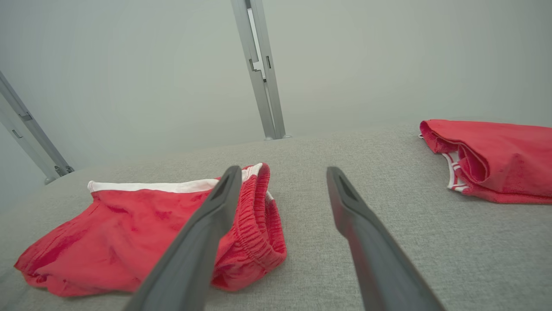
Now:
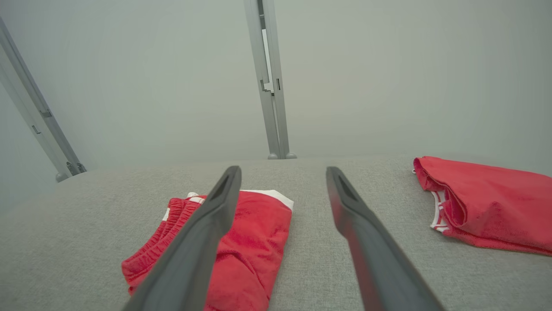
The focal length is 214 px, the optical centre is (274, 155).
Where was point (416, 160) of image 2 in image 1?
[423, 123]
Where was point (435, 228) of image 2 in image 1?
[453, 188]
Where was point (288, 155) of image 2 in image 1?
[284, 137]
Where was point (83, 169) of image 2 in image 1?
[72, 170]
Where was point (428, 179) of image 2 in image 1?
[438, 140]
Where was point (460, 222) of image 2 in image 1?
[481, 178]
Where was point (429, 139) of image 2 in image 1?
[427, 109]
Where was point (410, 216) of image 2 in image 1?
[424, 180]
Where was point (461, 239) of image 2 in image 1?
[482, 197]
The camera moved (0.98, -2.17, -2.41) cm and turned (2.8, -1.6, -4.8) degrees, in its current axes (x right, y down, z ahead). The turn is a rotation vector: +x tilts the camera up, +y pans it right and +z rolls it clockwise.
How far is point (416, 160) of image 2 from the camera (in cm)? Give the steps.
In image 1: (423, 123)
Lens distortion: small
Without the rotation = (423, 123) rotated by (-2.8, 1.6, 4.8) degrees = (433, 146)
Disparity in x = 433 − 416 = 17 px
Pixels from centre = 433 − 274 = 159 px
Depth = (focal length × move right − pixels from centre × move ahead) ÷ disparity = (214 × 0.98 − 159 × (-2.41)) ÷ 17 = (209.72 − (-383.19)) ÷ 17 = 592.91 ÷ 17 = 34.9 cm
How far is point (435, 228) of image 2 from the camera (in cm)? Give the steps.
In image 1: (453, 188)
Lens distortion: small
Without the rotation = (453, 188) rotated by (-2.8, 1.6, 4.8) degrees = (461, 215)
Disparity in x = 461 − 435 = 26 px
Pixels from centre = 461 − 274 = 187 px
Depth = (focal length × move right − pixels from centre × move ahead) ÷ disparity = (214 × 0.98 − 187 × (-2.41)) ÷ 26 = (209.72 − (-450.67)) ÷ 26 = 660.39 ÷ 26 = 25.4 cm
